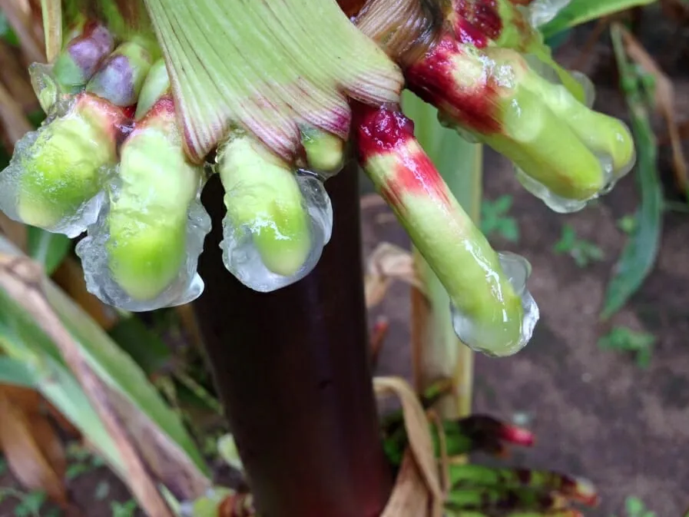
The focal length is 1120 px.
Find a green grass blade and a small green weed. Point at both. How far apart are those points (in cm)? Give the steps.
Green grass blade: at (648, 193), depth: about 58.6 cm
Small green weed: at (630, 344), depth: about 61.9 cm
Offset across the image: about 8.3 cm
Depth offset = 61.9 - 58.6 = 3.3 cm
Distance = sqrt(offset across the image^2 + depth offset^2) = sqrt(8.3^2 + 3.3^2) = 8.9 cm
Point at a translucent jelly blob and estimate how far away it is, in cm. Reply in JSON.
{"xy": [104, 265], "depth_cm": 22.8}
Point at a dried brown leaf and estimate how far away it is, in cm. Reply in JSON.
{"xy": [660, 103], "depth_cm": 67.3}
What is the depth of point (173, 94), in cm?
23.0
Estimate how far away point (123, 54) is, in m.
0.235
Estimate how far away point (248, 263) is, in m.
0.229
